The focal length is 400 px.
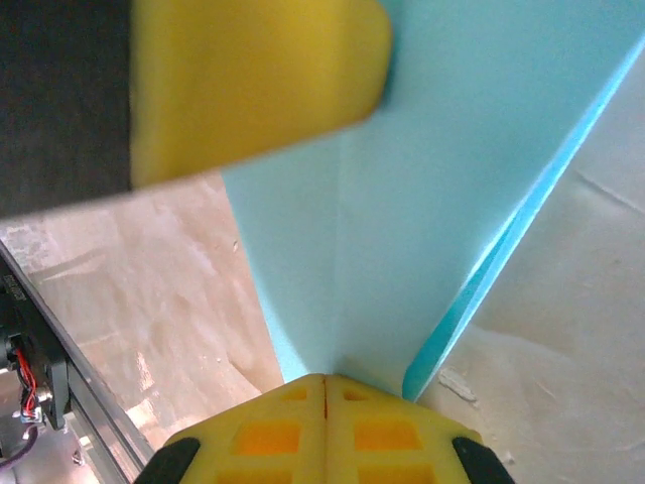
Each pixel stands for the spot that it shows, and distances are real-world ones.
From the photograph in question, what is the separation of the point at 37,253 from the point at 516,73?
300mm

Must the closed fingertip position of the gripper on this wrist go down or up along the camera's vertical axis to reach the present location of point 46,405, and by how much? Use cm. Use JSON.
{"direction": "down", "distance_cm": 8.1}

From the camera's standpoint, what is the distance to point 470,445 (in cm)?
6.1

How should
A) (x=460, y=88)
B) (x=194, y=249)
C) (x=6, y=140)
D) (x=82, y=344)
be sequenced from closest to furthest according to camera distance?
(x=6, y=140) < (x=460, y=88) < (x=194, y=249) < (x=82, y=344)

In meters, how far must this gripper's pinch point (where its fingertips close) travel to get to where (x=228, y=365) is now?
0.04

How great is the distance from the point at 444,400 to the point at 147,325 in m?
0.13

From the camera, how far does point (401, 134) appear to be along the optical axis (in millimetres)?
70

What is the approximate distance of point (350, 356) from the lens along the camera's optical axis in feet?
0.29

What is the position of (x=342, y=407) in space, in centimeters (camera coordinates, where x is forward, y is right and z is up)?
(7.4, 0.4, -3.0)

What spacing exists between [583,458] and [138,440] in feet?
0.65

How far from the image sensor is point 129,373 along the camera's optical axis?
18.6 cm

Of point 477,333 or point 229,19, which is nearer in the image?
point 229,19

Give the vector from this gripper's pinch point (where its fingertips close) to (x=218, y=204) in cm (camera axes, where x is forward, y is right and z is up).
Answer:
(1.9, -3.0, 4.7)

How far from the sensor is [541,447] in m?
0.06

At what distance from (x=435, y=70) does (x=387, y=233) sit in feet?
0.10

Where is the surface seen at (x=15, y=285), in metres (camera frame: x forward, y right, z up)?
(0.314, -0.246, -0.032)

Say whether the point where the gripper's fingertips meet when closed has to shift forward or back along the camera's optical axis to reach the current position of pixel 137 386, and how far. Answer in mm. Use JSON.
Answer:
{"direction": "forward", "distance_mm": 88}

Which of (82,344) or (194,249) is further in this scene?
(82,344)

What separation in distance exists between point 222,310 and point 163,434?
0.288 feet

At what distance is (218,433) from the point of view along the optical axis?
0.07m

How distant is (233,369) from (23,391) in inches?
11.35

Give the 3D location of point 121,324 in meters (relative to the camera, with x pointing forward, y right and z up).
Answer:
(0.181, -0.092, -0.036)

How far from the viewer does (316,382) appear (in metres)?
0.08

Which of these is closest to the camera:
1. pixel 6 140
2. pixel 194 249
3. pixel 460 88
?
pixel 6 140

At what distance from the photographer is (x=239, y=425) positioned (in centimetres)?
6.9

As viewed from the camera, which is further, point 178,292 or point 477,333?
point 178,292

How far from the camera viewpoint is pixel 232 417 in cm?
7.0
